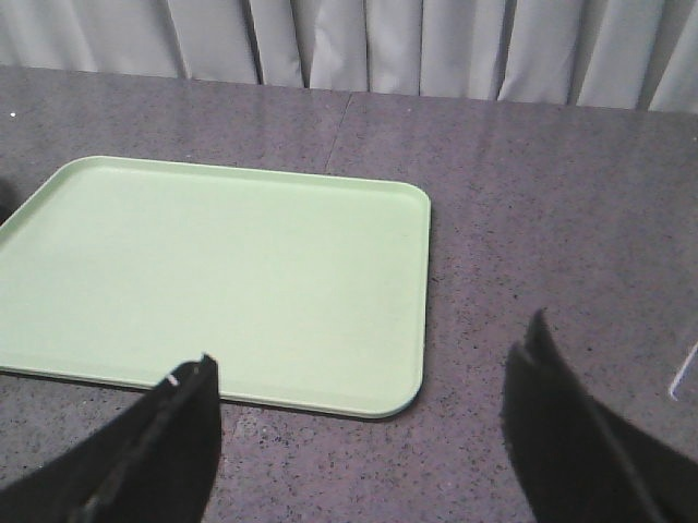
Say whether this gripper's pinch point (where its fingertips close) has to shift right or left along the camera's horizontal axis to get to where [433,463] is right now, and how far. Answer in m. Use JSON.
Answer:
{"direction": "right", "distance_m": 0.051}

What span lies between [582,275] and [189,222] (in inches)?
13.78

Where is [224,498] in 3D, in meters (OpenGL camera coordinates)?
(-0.070, -0.144, -0.313)

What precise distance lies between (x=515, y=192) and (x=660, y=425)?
0.268m

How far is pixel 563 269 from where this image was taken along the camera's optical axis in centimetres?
46.4

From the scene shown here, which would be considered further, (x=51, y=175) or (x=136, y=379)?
(x=51, y=175)

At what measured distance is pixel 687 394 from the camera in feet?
1.209

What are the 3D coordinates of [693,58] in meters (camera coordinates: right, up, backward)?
(0.420, 0.230, -0.653)

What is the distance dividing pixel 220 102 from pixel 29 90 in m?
0.259

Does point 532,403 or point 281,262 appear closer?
point 532,403

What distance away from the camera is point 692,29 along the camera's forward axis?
2.076ft

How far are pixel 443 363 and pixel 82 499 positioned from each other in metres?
0.340

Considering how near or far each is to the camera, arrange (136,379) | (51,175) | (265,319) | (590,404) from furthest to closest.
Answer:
(51,175), (265,319), (136,379), (590,404)

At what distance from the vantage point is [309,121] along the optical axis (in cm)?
66.9

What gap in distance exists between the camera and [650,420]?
0.354 meters

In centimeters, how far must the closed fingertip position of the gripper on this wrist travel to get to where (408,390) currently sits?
25.8

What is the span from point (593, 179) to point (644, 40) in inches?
8.65

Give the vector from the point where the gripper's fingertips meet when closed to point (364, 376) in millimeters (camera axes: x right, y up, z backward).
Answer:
(10, -57, -257)

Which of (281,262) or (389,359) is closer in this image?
(389,359)

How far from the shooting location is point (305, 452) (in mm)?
334

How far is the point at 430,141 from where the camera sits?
633 mm

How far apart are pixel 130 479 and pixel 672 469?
7.3 cm

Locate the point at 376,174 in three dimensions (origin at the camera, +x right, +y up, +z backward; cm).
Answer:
(3.3, 7.9, -57.5)

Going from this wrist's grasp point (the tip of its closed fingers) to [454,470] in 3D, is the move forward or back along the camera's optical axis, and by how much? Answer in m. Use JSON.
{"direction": "forward", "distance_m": 0.210}

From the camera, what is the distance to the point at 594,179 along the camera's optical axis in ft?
1.879

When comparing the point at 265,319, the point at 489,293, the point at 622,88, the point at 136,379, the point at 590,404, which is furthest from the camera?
the point at 622,88

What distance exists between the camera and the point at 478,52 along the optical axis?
698 mm
